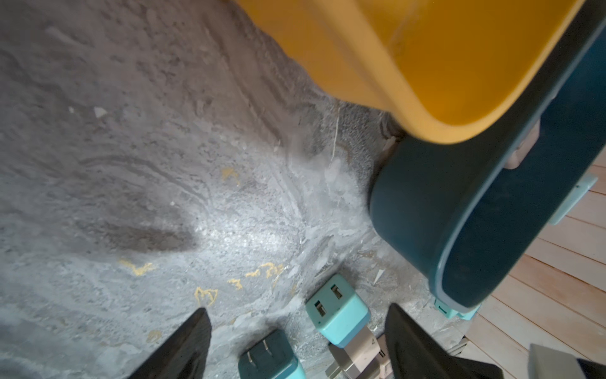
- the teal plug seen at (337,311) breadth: 4.8 cm.
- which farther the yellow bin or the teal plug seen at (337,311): The teal plug.
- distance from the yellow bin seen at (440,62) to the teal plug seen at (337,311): 15.9 cm.
